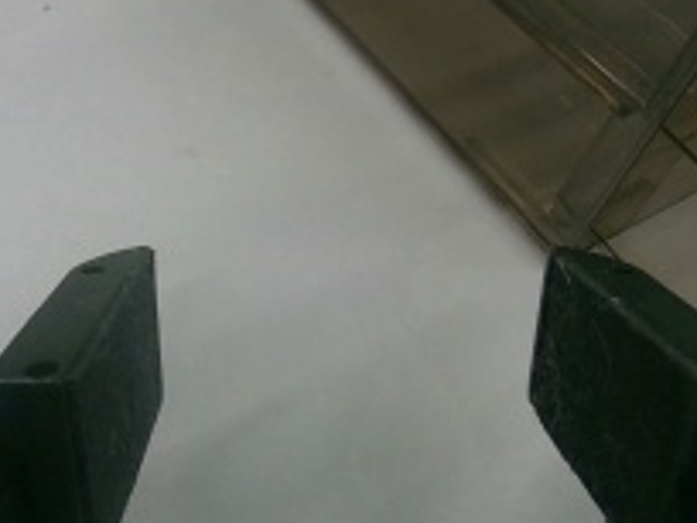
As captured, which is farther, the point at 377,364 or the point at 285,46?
the point at 285,46

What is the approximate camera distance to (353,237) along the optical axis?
15.0 centimetres

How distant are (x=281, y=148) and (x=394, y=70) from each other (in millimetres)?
35

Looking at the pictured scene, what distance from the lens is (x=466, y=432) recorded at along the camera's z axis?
0.128 metres

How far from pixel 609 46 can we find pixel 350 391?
7.1 centimetres

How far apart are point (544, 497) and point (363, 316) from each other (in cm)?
4.5

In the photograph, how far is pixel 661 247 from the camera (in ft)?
0.541

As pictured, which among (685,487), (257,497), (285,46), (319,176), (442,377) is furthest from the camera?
(285,46)

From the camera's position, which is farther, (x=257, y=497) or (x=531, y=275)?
(x=531, y=275)

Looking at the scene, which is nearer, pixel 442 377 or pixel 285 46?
pixel 442 377

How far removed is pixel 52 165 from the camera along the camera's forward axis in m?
0.145

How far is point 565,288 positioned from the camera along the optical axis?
97 millimetres

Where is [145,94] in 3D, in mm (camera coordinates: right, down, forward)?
(-45, -37, 162)

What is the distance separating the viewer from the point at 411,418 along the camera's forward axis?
0.418 ft

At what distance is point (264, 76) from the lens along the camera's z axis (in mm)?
173

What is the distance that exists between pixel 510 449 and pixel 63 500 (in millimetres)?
83

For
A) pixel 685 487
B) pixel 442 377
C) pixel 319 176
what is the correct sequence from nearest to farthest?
pixel 685 487 < pixel 442 377 < pixel 319 176

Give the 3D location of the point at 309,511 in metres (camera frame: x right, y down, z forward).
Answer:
(-0.006, 0.039, 0.114)

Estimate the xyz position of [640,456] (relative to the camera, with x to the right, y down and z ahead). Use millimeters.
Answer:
(31, 21, 80)

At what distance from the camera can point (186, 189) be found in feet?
0.486

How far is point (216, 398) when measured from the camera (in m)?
0.122

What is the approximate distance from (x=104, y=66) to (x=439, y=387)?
0.334 feet
